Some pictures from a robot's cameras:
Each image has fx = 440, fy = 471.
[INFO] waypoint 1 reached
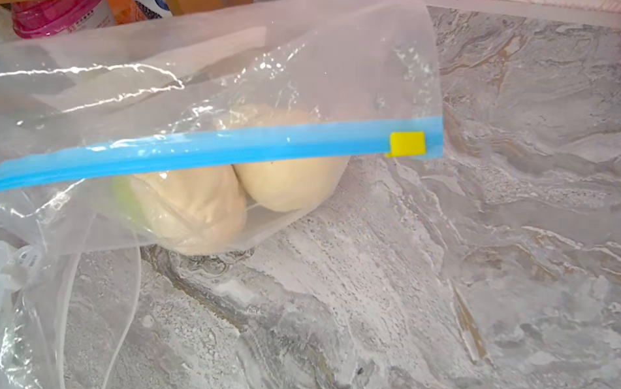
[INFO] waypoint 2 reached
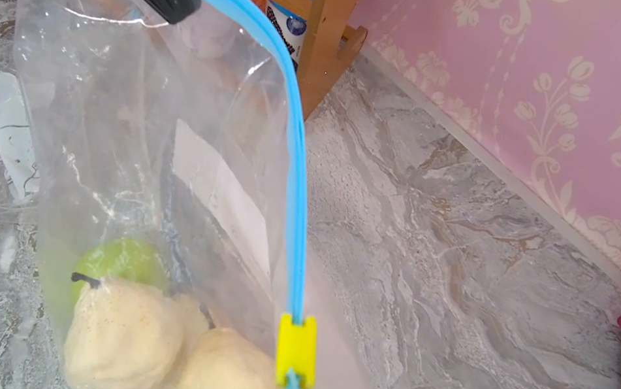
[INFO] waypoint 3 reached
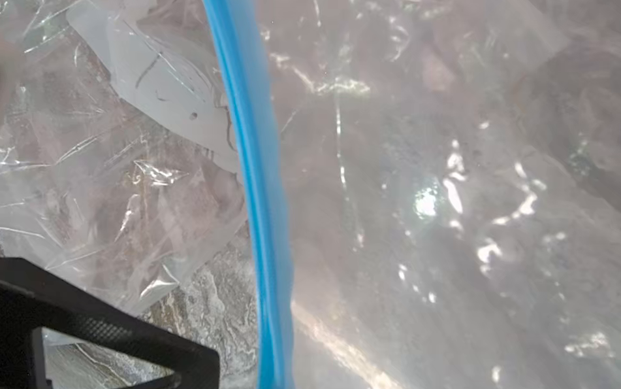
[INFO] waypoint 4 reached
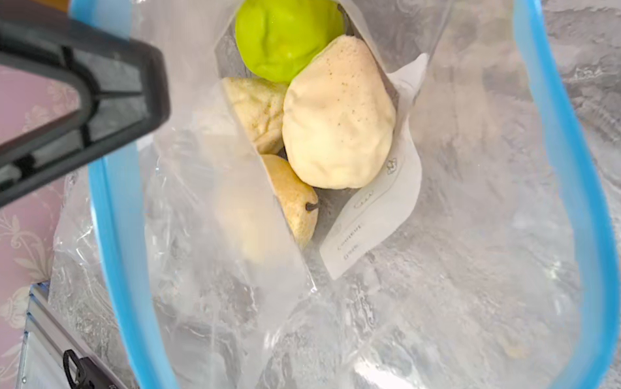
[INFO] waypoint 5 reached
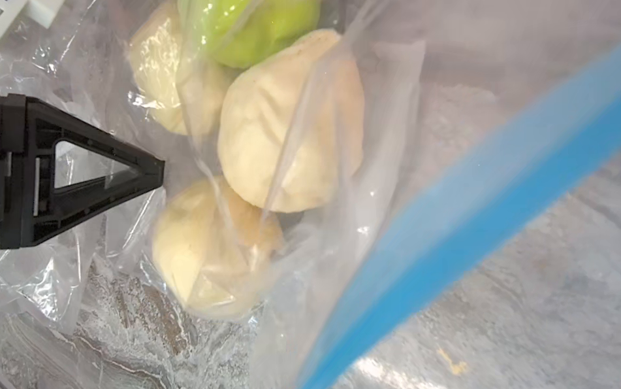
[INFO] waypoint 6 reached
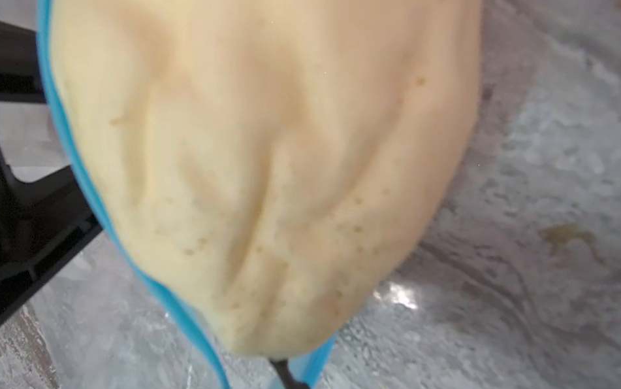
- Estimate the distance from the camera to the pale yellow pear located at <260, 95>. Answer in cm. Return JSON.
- {"answer_cm": 5.5}
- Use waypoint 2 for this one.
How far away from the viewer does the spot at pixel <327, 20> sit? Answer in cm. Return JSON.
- {"answer_cm": 39.4}
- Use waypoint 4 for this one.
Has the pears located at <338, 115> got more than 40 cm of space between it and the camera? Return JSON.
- {"answer": false}
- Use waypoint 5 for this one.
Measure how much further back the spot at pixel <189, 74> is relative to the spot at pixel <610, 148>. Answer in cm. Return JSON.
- {"answer_cm": 5.2}
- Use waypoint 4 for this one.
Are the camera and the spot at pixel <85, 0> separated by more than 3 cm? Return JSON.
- {"answer": true}
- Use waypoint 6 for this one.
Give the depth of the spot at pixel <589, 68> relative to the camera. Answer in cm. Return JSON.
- {"answer_cm": 8.6}
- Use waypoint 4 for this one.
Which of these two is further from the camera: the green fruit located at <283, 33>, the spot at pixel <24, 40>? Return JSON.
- {"answer": "green fruit located at <283, 33>"}
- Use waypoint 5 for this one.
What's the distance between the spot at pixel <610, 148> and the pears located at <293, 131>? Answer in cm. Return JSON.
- {"answer_cm": 12.9}
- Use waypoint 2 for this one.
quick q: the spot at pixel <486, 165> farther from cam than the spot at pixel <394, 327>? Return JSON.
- {"answer": true}
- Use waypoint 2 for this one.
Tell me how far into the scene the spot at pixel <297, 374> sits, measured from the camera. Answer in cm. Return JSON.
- {"answer_cm": 9.4}
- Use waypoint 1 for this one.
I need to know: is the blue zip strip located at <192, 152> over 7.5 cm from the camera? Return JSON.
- {"answer": true}
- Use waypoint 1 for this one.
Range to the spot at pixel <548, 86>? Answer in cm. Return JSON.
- {"answer_cm": 42.2}
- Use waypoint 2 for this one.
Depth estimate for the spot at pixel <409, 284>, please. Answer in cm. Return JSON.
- {"answer_cm": 45.6}
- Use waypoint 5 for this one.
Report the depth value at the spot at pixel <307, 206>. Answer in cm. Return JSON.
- {"answer_cm": 22.2}
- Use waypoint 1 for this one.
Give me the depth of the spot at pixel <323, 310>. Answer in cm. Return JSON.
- {"answer_cm": 36.5}
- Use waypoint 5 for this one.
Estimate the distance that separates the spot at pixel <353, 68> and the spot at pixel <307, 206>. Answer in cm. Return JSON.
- {"answer_cm": 7.2}
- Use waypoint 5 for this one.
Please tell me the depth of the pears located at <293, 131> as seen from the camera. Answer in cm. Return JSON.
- {"answer_cm": 20.8}
